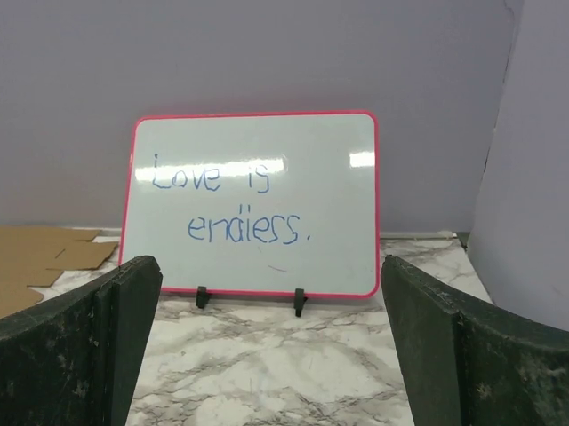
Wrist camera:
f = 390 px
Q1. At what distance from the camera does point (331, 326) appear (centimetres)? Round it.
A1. 57 centimetres

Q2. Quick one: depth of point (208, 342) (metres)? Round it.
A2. 0.55 metres

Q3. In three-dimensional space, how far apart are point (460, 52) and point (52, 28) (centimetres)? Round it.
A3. 66 centimetres

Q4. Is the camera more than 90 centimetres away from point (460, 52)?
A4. no

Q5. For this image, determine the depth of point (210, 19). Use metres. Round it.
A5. 0.60 metres

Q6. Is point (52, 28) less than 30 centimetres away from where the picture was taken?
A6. no

